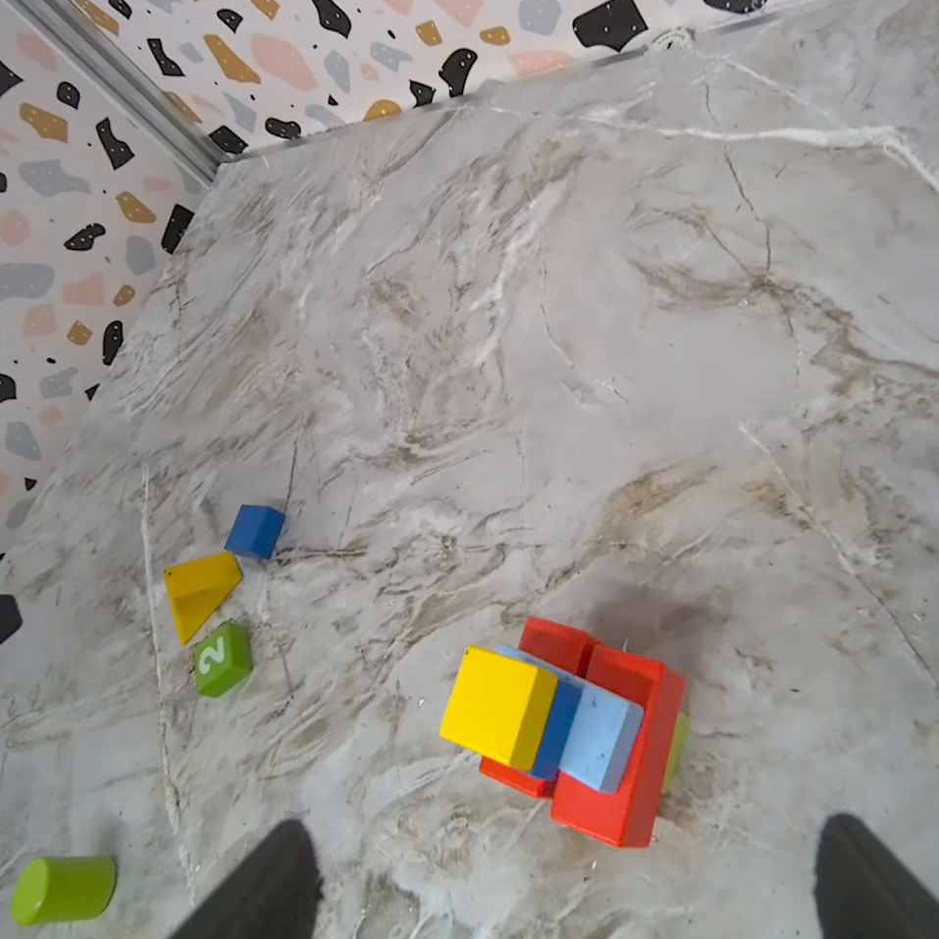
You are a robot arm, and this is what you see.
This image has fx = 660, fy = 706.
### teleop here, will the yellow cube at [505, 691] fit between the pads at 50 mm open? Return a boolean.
True

